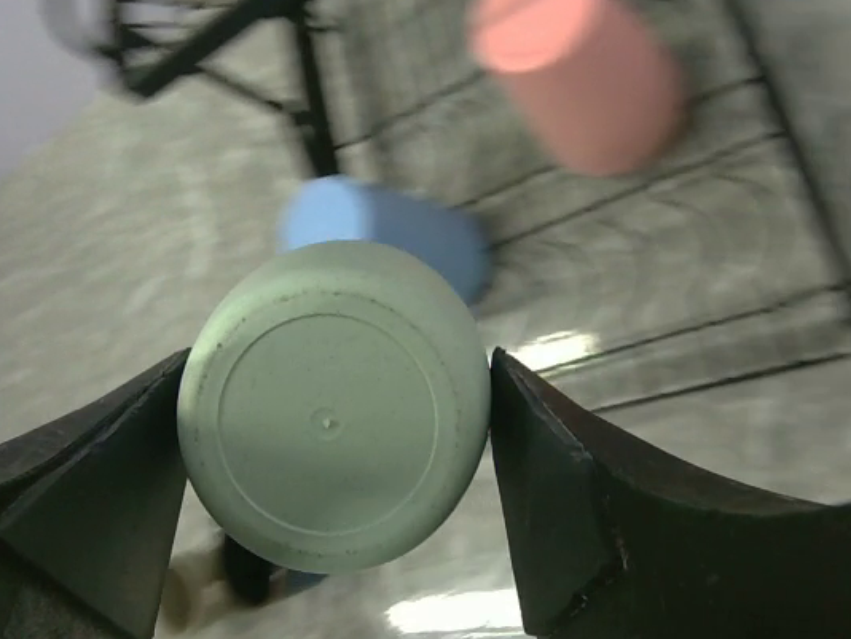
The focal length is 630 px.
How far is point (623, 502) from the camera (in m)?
0.070
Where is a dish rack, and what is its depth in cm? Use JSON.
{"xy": [700, 271], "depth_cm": 37.2}
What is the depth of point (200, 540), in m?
0.578
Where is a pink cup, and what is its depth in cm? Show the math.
Location: (584, 70)
Endpoints: (520, 109), (635, 14)
Size in pixels = sqrt((635 - 520)^2 + (109 - 14)^2) = 149 px
Actual size ≈ 7.1 cm
Depth = focal length * actual size / size in pixels = 630 * 7.1 / 149 = 30.0 cm
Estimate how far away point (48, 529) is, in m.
0.080
